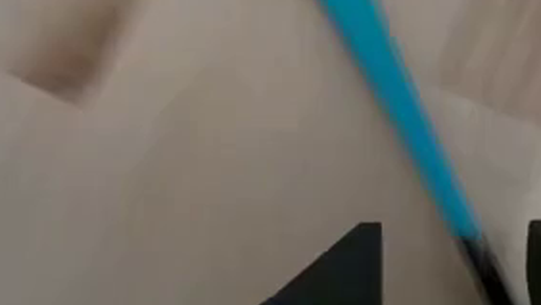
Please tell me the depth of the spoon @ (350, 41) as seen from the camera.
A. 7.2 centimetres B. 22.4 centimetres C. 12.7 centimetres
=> C. 12.7 centimetres
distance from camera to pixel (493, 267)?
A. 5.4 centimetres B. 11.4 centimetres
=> B. 11.4 centimetres
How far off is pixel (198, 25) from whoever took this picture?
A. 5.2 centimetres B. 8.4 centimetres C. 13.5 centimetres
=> C. 13.5 centimetres
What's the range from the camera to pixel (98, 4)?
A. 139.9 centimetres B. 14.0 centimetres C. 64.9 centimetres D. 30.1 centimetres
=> B. 14.0 centimetres
